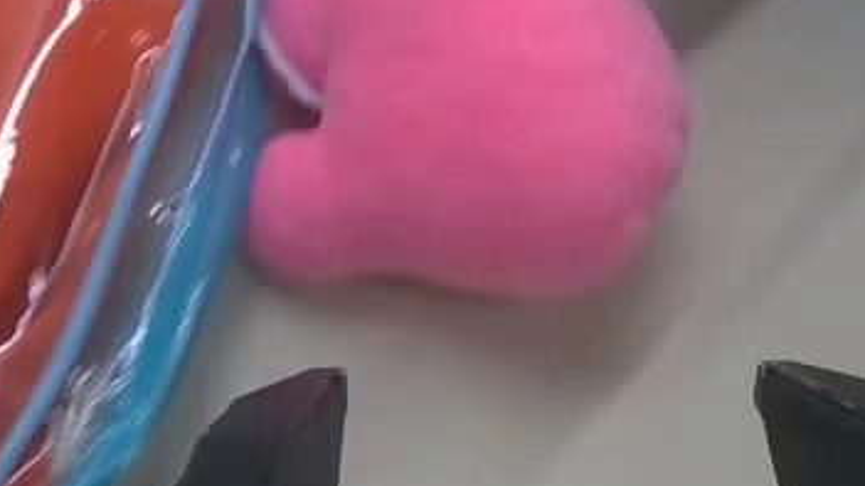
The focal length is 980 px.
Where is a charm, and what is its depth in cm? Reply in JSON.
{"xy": [474, 102], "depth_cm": 17.2}
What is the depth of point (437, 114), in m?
0.174
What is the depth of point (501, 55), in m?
0.172
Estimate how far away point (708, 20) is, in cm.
21.4
